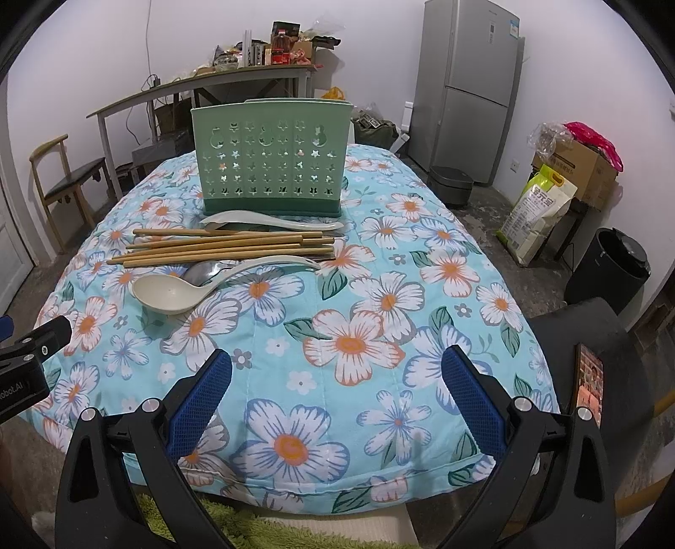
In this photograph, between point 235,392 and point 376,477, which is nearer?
point 376,477

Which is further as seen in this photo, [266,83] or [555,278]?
[266,83]

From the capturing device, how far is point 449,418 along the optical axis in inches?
5.62

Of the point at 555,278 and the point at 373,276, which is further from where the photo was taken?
the point at 555,278

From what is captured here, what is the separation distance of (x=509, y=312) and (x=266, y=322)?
22.9 centimetres

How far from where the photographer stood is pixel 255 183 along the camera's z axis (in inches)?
11.20

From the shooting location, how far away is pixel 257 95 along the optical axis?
1520 mm

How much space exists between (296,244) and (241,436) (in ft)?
0.60

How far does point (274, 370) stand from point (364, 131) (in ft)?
6.58

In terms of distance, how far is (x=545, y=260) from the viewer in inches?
45.87

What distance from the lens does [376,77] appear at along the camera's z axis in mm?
1715

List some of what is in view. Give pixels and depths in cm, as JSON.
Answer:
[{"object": "metal spoon", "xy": [203, 270], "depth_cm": 22.6}, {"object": "blue floral cloth", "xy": [359, 321], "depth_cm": 20.1}, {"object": "flowered blue quilted cloth", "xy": [363, 296], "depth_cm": 22.0}, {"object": "perforated green plastic utensil holder", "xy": [270, 161], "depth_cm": 26.7}]

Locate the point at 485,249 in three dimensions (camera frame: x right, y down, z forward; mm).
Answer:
(775, -152, 1165)

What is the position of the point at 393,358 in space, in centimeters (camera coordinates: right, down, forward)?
(4.3, 5.7, 17.7)

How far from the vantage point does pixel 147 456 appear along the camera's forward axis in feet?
0.13

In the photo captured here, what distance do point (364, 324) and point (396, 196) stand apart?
0.22 metres

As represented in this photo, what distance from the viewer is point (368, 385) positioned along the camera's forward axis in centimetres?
16.1

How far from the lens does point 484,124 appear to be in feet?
4.86
